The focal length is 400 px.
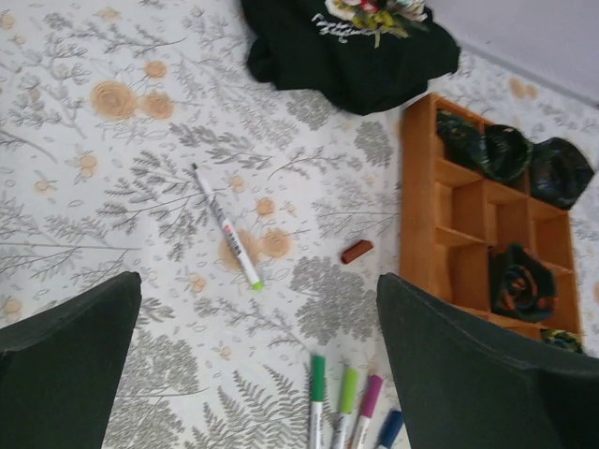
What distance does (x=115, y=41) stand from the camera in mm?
372

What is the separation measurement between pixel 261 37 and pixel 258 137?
0.357 feet

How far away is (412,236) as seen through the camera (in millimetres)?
475

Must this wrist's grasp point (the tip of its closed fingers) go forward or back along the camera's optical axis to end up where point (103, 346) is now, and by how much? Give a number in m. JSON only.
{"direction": "back", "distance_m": 0.039}

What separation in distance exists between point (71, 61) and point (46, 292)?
20.8 cm

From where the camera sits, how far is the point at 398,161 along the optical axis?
0.522 meters

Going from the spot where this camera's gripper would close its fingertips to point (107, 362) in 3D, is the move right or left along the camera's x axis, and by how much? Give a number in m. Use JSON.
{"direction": "left", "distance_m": 0.041}

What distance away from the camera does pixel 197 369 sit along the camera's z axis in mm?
342

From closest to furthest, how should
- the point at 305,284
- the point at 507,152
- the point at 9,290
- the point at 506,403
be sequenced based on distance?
the point at 506,403
the point at 9,290
the point at 305,284
the point at 507,152

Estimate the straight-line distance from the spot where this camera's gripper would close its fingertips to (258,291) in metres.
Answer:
0.243

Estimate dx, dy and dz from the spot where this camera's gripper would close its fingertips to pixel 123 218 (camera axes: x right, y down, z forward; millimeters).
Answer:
(-138, -26, 191)

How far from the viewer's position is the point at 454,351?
0.093 meters

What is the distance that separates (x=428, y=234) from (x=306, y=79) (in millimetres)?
217

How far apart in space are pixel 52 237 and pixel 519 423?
0.336 meters

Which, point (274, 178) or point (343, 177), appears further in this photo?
point (343, 177)

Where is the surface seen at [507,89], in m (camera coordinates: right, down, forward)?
(0.337, -0.221, 0.685)

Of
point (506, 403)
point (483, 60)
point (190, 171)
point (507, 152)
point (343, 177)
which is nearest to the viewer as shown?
point (506, 403)

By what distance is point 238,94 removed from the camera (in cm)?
42.6

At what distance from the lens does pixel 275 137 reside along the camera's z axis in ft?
1.435

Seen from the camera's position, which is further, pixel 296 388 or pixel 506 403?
pixel 296 388

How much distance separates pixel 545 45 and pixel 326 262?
21.93 inches

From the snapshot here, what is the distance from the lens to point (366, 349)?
1.417ft

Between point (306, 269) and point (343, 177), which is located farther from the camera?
point (343, 177)

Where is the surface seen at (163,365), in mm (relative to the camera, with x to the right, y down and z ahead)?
(-115, 119, 328)

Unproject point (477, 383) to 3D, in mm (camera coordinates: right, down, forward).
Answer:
(35, 32, 83)

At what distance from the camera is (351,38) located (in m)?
0.464

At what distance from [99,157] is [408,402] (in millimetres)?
323
